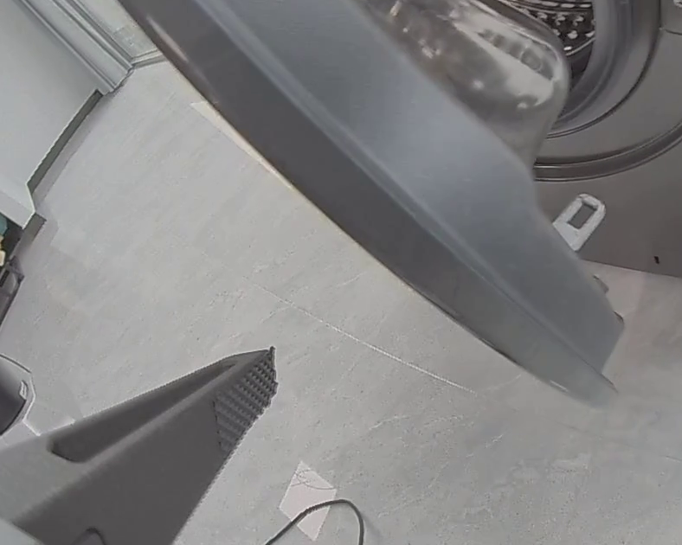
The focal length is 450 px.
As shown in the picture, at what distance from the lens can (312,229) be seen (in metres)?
1.001

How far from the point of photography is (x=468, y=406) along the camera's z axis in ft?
2.040

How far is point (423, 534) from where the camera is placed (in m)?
0.594

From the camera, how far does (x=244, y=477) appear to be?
2.748ft

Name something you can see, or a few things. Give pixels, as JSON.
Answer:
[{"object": "open door", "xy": [335, 72]}]

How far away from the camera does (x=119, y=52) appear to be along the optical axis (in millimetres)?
3157

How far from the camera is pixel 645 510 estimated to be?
428 mm

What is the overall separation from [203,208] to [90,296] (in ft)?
2.153

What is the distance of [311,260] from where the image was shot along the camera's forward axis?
3.138 feet

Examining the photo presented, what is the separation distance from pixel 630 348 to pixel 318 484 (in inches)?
19.95

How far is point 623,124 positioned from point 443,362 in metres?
0.470

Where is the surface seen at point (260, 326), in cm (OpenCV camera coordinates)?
(-16.3, 11.2, 97.3)

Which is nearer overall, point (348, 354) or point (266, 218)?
point (348, 354)

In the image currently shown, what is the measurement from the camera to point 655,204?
1.132 feet

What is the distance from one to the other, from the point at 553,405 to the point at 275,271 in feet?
2.118

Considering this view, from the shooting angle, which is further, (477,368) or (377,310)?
(377,310)

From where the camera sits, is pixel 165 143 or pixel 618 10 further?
pixel 165 143

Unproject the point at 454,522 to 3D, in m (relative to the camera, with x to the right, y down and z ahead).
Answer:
(0.128, 0.334, 0.573)
